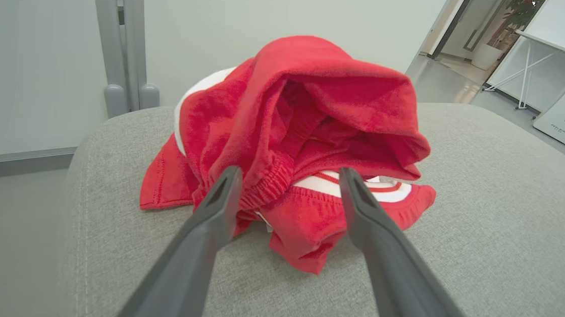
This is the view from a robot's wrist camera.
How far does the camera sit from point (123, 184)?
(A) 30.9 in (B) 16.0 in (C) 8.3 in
(C)

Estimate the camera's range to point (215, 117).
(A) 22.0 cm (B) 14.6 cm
(B)

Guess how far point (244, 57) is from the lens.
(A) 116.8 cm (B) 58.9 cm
(B)

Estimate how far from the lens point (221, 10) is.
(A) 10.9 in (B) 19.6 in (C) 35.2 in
(B)

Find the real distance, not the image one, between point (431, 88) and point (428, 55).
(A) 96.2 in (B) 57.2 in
(B)

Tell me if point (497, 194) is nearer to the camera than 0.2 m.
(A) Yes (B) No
(B)

